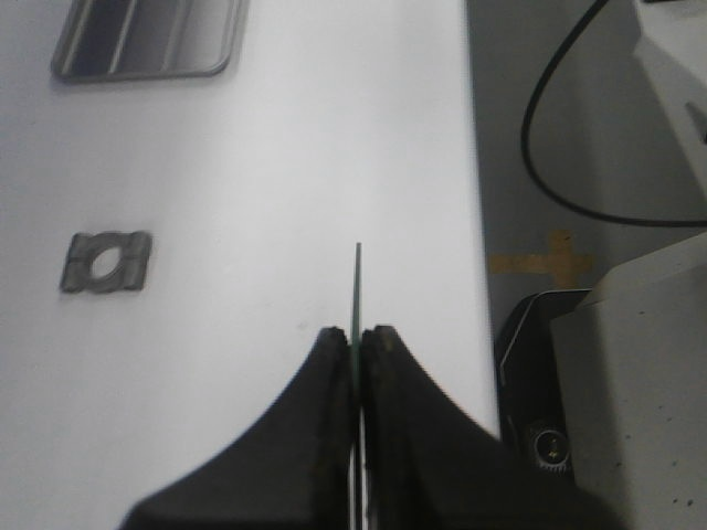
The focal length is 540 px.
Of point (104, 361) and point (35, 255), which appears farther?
point (35, 255)

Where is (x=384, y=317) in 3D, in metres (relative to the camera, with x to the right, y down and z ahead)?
(0.019, 0.045, 0.329)

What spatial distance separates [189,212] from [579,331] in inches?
23.76

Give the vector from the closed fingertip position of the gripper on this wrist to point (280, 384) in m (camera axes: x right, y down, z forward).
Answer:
(-0.043, 0.050, 0.203)

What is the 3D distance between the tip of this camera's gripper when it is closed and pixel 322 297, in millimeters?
223

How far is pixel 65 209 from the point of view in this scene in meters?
0.384

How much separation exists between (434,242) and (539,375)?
2.106ft

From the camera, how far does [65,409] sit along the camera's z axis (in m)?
0.325

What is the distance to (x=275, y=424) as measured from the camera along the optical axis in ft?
0.242

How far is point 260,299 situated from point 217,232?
0.059m

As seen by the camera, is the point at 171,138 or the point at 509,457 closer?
the point at 509,457

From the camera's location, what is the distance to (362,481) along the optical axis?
123 millimetres

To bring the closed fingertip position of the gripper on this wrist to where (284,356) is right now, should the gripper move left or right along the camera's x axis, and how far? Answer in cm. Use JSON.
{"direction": "left", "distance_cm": 4.1}

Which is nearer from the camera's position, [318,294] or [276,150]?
[318,294]

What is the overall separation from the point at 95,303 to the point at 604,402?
0.606 metres

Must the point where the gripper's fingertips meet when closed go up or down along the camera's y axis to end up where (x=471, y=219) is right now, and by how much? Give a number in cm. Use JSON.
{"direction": "up", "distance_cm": 4.8}

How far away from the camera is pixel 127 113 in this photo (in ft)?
1.364

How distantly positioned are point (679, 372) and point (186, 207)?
1.728 feet

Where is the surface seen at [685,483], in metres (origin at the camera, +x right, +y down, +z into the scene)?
(0.330, 0.240, 0.546)

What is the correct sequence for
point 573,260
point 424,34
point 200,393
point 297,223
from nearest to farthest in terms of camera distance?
point 200,393
point 297,223
point 424,34
point 573,260

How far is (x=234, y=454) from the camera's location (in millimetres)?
66

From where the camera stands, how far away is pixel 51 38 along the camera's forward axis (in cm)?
45.5

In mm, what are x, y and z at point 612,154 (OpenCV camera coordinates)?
(572, -196, 1217)

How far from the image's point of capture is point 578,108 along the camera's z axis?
127.5 cm

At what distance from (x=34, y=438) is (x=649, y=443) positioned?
0.590 meters

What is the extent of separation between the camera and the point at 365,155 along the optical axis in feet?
1.246

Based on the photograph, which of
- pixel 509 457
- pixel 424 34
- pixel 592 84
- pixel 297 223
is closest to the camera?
pixel 509 457
